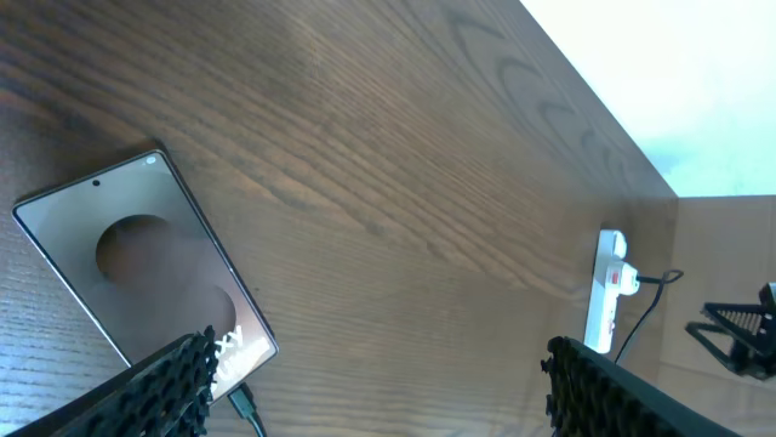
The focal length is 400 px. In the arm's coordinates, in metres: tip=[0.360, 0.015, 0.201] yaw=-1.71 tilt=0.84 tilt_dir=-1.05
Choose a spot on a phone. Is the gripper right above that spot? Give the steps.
Phone: pixel (133, 261)
Where the gripper would land: (176, 276)
Error right in the picture ≈ -0.023 m
Error up in the picture ≈ 0.010 m
Picture right, in the arm's axes = (cos(yaw), sin(yaw)) = (cos(-1.71), sin(-1.71)) = (-0.139, -0.990)
Picture up, in the arm's axes = (-sin(yaw), cos(yaw)) = (0.990, -0.139)
Move = error right × picture right + error up × picture up = -0.023 × (-0.139, -0.990) + 0.010 × (0.990, -0.139) = (0.013, 0.021) m
New position = tip + move = (0.360, 0.015) + (0.013, 0.021) = (0.373, 0.036) m
Length of the move = √(0.013² + 0.021²) = 0.025 m
Lined up (within 0.02 m)? 0.025 ≥ 0.02, so no
